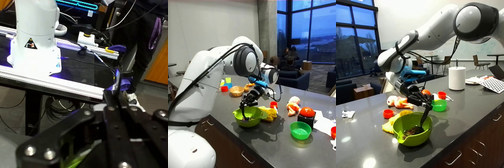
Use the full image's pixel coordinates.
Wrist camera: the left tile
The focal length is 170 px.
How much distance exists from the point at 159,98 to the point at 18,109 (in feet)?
5.585

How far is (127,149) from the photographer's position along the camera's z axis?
0.257ft

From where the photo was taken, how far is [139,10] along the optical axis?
1.398m

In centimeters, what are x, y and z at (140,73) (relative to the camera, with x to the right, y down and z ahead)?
(60.2, -11.3, 182.6)

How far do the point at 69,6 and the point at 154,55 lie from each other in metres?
1.427

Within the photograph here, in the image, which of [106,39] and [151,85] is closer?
[106,39]

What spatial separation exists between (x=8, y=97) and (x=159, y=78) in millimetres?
1833

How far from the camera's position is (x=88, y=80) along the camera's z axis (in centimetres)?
60.3

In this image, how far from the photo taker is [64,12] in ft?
3.065

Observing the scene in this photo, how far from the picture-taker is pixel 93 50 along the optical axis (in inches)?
29.19

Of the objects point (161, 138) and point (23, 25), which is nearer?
point (161, 138)

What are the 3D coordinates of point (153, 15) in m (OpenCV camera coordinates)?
(0.574, -0.569, 1.427)

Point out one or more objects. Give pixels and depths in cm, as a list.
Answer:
- standing person (138,30): 154.9 cm

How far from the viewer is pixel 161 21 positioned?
4.690ft

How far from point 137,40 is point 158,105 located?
905mm

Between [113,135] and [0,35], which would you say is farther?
[0,35]

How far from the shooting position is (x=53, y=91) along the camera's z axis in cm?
53.7

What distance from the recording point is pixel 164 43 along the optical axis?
75.91 inches
